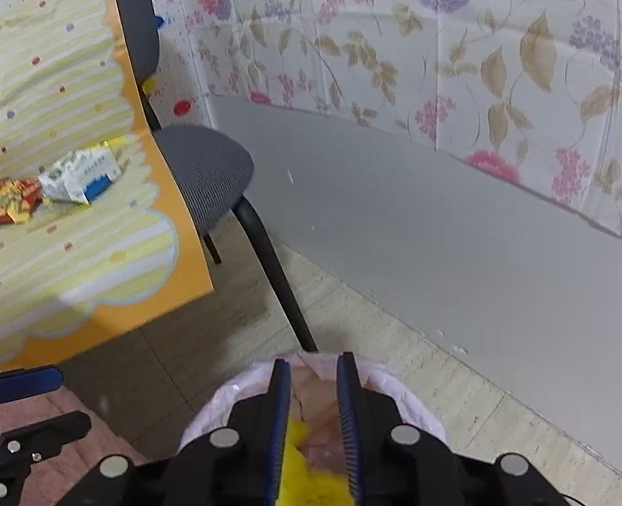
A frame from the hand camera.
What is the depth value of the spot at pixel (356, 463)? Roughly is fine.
About 0.07 meters from the camera.

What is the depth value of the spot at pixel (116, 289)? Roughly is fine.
About 0.27 meters from the camera.

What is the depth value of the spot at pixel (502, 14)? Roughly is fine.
About 0.28 meters from the camera.

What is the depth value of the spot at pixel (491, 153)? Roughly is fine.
About 0.39 meters from the camera.

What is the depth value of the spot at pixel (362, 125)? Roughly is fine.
About 0.54 meters from the camera.

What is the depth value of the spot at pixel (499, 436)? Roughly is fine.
About 0.52 meters from the camera.

